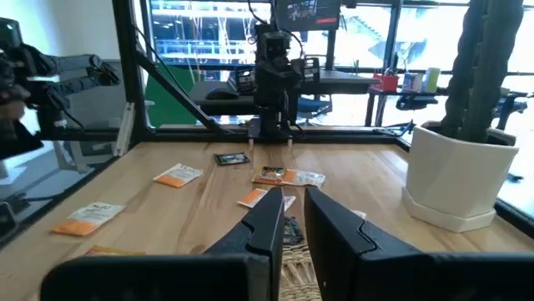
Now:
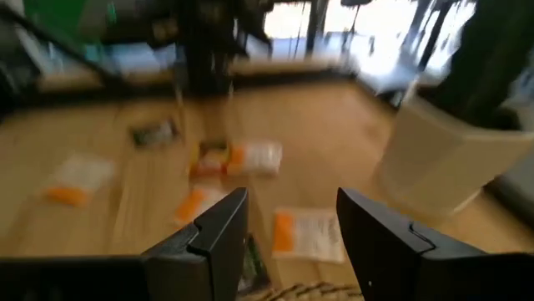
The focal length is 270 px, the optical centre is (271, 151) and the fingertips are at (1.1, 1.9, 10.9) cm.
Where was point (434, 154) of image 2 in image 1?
[439, 163]
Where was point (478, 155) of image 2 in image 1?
[473, 161]
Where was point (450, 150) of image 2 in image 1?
[449, 157]
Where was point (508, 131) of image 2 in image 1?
[498, 145]
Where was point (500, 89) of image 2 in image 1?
[483, 117]
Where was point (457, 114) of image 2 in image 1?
[455, 137]
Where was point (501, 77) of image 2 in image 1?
[481, 109]
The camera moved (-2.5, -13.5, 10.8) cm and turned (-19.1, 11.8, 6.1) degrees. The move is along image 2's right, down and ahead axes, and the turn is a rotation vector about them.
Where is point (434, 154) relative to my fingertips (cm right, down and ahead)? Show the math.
In image 1: (439, 163)
Lens distortion: small
Without the rotation = (439, 163) rotated by (19.1, -11.8, -6.1) degrees = (371, 59)
Shift in y = 59 - 154 = -95 px
Pixels from centre = 59 - 151 = -92 px
Depth = (focal length · move down - pixels from centre · move ahead) / shift = (270 · (-13.5) - (-92) · 10.8) / (-95) = (-3645 - (-993.6)) / (-95) = -2651.4 / (-95) = 27.9 cm
Right of the camera ≈ 17.0 cm
Down from the camera ≈ 0.3 cm
From the fingertips = (right, down, depth) - fingertips = (17.0, 0.3, 27.9) - (1.1, 1.9, 10.9) = (15.9, -1.6, 17.0) cm
Would closing now pinch that exact spot? no
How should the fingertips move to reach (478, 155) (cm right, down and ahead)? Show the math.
In image 1: (473, 161)
Lens distortion: small
Without the rotation = (473, 161) rotated by (19.1, -11.8, -6.1) degrees = (400, 55)
Shift in y = 55 - 155 = -100 px
Pixels from centre = 55 - 151 = -96 px
Depth = (focal length · move down - pixels from centre · move ahead) / shift = (270 · (-13.5) - (-96) · 10.8) / (-100) = (-3645 - (-1036.8)) / (-100) = -2608.2 / (-100) = 26.1 cm
Right of the camera ≈ 20.3 cm
Down from the camera ≈ 0.4 cm
From the fingertips = (right, down, depth) - fingertips = (20.3, 0.4, 26.1) - (1.1, 1.9, 10.9) = (19.2, -1.5, 15.2) cm
Would closing now pinch that exact spot? no
